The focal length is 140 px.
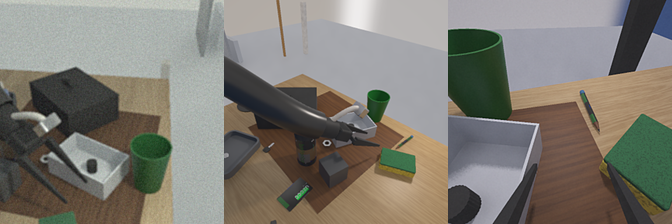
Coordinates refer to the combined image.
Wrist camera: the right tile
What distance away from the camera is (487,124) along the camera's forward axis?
16.0cm

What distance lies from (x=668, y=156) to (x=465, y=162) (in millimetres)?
238

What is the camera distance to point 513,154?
0.587ft

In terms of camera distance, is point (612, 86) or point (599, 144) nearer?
point (599, 144)

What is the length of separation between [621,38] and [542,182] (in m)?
1.57

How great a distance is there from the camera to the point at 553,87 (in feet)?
0.96

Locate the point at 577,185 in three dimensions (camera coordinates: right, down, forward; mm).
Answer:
(21, 84, 155)

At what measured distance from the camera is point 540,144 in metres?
0.17

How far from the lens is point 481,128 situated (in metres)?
0.17

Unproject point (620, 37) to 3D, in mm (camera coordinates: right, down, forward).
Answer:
(615, -753, 1345)

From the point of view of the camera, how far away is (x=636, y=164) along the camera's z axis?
0.14m

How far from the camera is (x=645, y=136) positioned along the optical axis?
0.553 ft

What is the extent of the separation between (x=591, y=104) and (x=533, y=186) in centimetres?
16.7

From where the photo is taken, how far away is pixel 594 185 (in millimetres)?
154

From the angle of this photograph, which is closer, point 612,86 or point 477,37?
point 477,37

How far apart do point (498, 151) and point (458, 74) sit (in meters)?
0.10

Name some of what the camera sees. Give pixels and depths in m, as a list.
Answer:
- bin [477,162]: 0.172 m
- pencil [590,109]: 0.232 m
- cap [457,205]: 0.118 m
- sponge [650,162]: 0.144 m
- cup [469,71]: 0.143 m
